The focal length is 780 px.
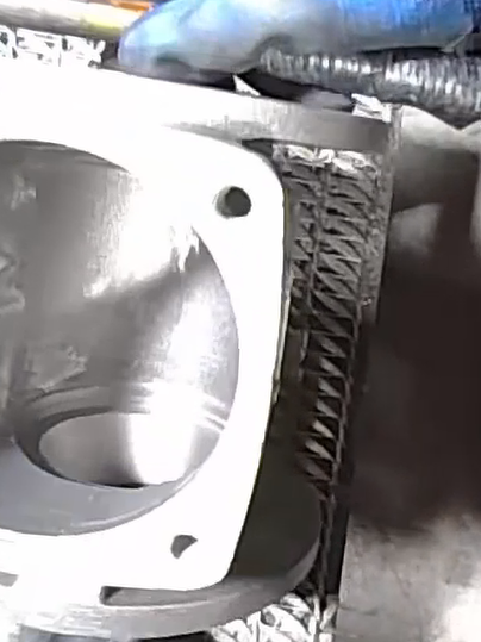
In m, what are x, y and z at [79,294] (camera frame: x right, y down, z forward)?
(-0.077, -0.013, 0.387)

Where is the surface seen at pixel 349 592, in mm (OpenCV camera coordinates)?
(89, 217, 626)

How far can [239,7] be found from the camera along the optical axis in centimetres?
23.7

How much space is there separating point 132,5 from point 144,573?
0.192 metres

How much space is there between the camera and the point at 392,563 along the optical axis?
62.9cm

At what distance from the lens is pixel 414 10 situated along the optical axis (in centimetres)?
23.7

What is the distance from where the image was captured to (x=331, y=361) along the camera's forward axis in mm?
465

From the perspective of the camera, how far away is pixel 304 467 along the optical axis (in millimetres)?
455

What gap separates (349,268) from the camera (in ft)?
1.544

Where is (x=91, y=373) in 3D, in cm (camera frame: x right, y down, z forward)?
(-7.4, 2.6, 40.4)

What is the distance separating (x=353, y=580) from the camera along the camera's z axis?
626mm

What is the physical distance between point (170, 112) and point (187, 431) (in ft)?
0.684

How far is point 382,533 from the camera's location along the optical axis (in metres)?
0.633

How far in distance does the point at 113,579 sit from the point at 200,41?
0.178 m

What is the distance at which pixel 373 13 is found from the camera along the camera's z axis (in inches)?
9.28
